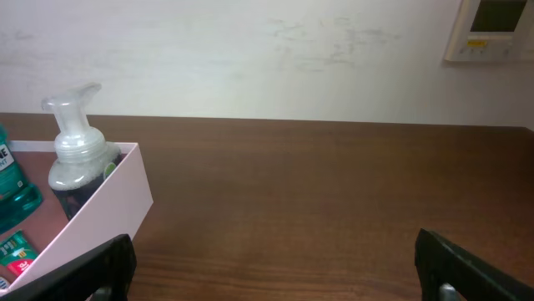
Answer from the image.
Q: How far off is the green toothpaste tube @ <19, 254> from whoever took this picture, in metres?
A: 0.274 metres
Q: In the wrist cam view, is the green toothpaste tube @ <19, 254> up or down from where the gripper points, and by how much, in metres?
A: 0.140 metres down
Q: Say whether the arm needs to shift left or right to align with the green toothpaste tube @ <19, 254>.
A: left
